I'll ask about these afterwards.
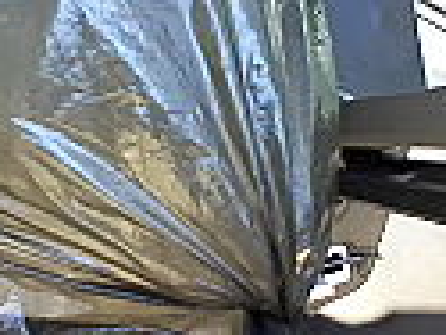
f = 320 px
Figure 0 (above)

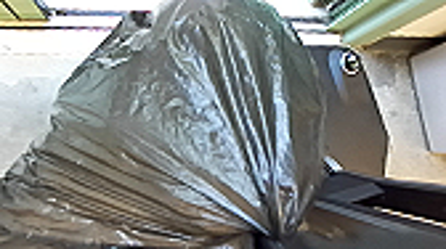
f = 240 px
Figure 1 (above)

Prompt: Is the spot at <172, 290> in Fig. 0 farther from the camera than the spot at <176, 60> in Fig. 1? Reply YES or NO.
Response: NO.

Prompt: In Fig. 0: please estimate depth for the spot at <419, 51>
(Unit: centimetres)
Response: 56.0

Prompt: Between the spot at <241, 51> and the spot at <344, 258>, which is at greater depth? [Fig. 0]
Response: spot at <344, 258>

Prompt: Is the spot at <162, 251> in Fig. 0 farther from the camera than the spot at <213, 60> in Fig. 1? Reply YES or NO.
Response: NO.

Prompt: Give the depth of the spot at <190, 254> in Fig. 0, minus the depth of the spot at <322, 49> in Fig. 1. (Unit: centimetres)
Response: -46.2

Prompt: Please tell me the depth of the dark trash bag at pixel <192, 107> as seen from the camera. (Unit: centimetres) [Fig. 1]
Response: 14.0

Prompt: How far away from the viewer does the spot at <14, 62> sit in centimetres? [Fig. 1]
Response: 64.2

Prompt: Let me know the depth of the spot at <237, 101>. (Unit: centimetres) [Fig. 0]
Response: 13.3

